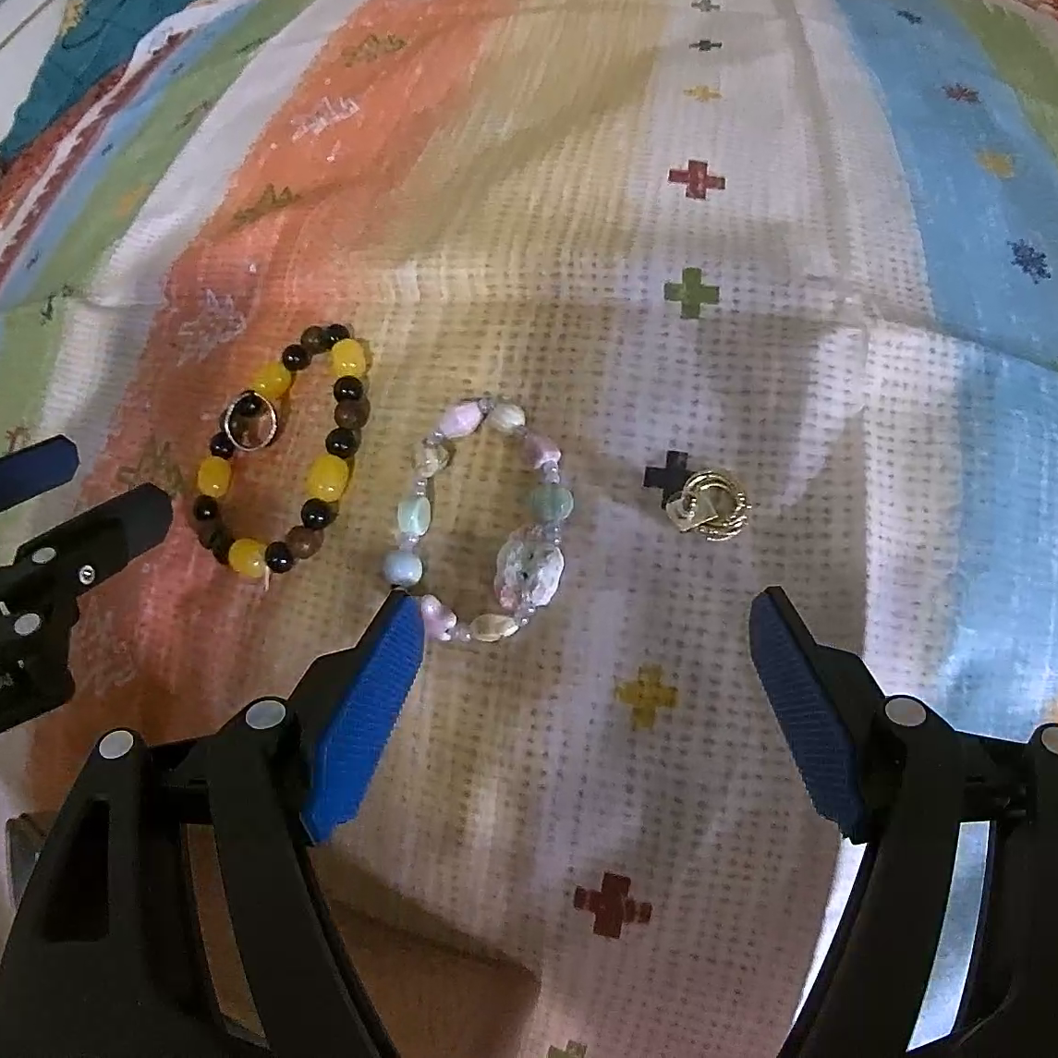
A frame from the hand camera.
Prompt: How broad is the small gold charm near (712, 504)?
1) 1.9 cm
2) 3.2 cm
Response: 1

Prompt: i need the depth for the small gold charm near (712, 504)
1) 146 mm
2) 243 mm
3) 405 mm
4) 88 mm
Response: 1

